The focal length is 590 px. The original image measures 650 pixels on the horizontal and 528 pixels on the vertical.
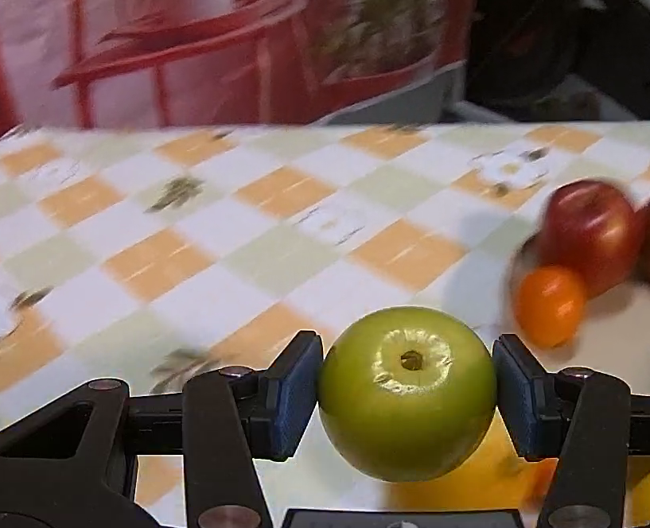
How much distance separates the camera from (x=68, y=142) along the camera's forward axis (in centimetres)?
50.9

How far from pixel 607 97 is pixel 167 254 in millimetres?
1274

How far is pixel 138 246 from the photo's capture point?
0.385 meters

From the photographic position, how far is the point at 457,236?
1.248 ft

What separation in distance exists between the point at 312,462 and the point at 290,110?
0.904 meters

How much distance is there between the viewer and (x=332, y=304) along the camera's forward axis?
0.337m

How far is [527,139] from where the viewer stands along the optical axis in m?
0.484

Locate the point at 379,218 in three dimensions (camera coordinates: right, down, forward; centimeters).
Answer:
(3.7, -3.1, 40.0)

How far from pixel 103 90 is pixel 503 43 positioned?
102.6 centimetres

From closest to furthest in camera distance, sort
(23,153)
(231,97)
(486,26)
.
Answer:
(23,153) → (231,97) → (486,26)

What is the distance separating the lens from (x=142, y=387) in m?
0.294

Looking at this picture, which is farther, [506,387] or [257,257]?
[257,257]

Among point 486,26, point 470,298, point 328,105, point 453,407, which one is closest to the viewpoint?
point 453,407

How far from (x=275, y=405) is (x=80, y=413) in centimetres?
3.6

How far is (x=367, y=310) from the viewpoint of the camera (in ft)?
1.091

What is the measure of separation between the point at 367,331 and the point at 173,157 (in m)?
0.382

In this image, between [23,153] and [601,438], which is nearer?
[601,438]

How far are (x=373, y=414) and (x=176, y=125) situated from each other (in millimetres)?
870

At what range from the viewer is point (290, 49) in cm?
100.8

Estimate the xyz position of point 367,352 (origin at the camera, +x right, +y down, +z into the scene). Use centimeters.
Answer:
(0.9, 2.0, 13.0)

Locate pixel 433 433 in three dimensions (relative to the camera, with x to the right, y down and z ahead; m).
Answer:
(0.022, 0.037, 0.122)

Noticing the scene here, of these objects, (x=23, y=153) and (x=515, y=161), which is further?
(x=23, y=153)

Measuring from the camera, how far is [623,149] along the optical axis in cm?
46.3
